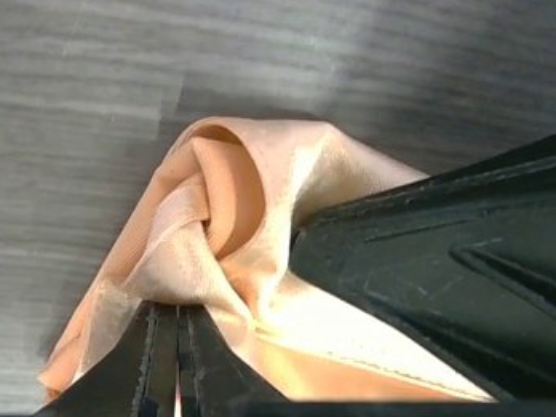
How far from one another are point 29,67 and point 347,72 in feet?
0.235

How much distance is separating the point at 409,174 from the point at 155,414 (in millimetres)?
98

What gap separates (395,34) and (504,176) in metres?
0.043

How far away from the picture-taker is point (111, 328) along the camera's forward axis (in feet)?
0.448

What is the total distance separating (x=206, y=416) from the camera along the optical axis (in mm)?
77

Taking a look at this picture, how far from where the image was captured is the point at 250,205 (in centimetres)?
13.8

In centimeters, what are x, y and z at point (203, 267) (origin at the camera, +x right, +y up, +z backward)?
(-1.6, -1.3, -13.2)

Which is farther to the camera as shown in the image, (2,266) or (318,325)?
(318,325)

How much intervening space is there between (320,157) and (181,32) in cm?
4.1

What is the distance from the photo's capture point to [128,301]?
13.6 centimetres

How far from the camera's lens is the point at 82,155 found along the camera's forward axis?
13.6cm

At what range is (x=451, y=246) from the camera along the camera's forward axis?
0.132 meters

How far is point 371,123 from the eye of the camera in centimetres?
15.8

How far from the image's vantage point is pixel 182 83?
0.454 ft

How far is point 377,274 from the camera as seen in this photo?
5.49 inches

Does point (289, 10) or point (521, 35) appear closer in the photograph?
point (289, 10)

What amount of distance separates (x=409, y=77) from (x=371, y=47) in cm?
1.3

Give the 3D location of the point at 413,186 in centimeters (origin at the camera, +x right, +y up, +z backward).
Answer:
(2.8, 0.5, -14.0)

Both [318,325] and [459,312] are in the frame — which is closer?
[459,312]

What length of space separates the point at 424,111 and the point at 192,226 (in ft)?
0.219

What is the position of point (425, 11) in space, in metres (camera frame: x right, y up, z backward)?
(0.033, 0.045, -0.152)
